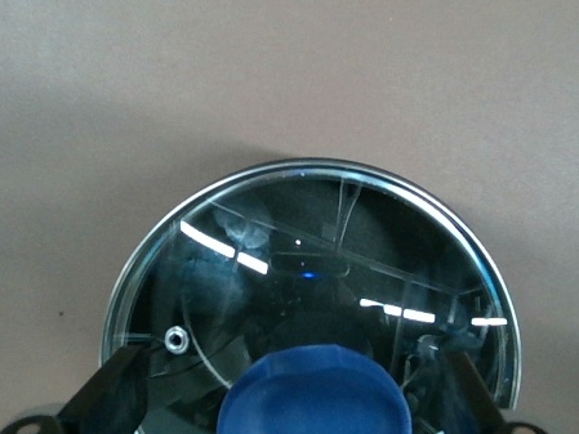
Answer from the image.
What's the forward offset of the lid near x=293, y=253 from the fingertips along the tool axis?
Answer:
approx. 8 cm
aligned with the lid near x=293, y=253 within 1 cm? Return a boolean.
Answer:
false
